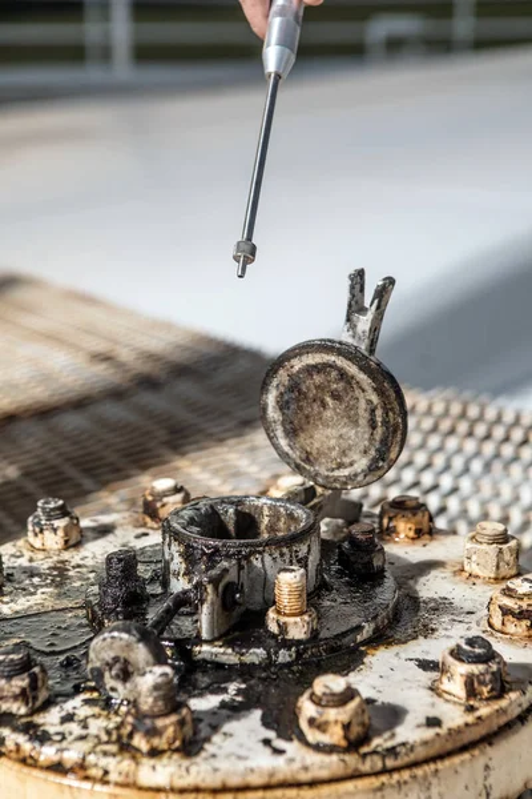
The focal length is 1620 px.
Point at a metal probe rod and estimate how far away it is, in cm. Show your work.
Position in the image: (258, 169)
Opposite edges: (240, 276), (274, 73)
Size in the image = sqrt((274 - 240)**2 + (276 - 73)**2) = 206 px
Real size ~ 10.1 cm
Depth = focal length * real size / size in the image = 1620 * 10.1 / 206 = 79.4 cm
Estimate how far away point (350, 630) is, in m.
0.727
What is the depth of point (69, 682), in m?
0.705
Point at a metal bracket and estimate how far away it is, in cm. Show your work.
Position in the image: (365, 314)
Opposite edges: (359, 348), (363, 269)
Size in the image = sqrt((363 - 359)**2 + (348 - 269)**2) = 79 px
Real size ~ 3.8 cm
Depth = focal length * real size / size in the image = 1620 * 3.8 / 79 = 77.9 cm
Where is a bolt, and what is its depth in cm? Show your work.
Position in the image: (333, 713)
Opposite edges: (313, 682), (355, 743)
Size in the image = sqrt((355 - 313)**2 + (743 - 682)**2) = 74 px
Real size ~ 3.0 cm
Depth = focal length * real size / size in the image = 1620 * 3.0 / 74 = 65.7 cm
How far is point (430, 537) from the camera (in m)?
0.865
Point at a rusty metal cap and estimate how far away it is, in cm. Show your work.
Position in the image: (334, 413)
Opposite edges: (281, 356), (386, 472)
Size in the image = sqrt((386 - 281)**2 + (472 - 356)**2) = 156 px
Real size ~ 7.5 cm
Depth = focal length * real size / size in the image = 1620 * 7.5 / 156 = 77.9 cm
